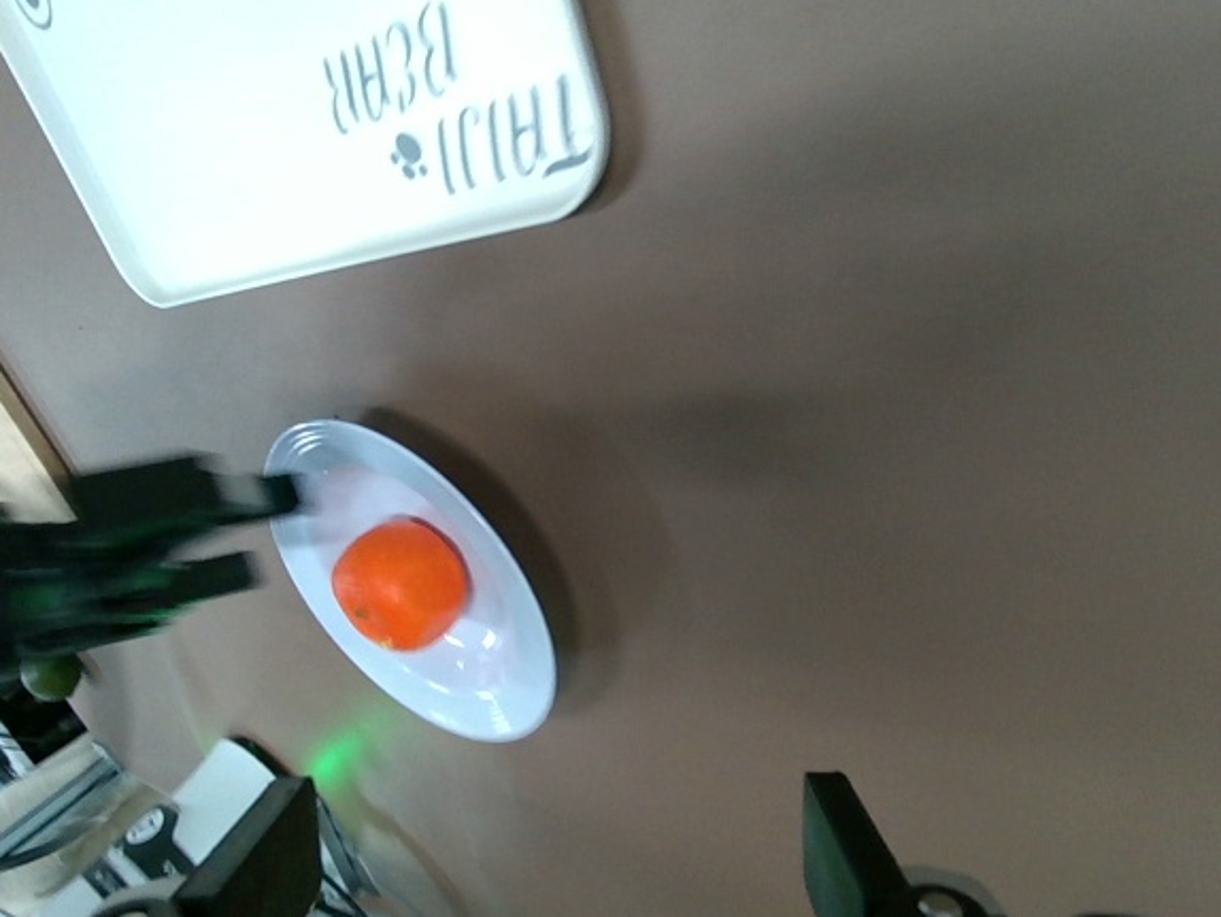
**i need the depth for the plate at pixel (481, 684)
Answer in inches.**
20.1 in

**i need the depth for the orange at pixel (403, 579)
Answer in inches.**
17.4 in

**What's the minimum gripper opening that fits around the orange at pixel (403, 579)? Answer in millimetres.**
69 mm

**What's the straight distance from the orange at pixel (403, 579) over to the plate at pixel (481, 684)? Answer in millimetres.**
105 mm

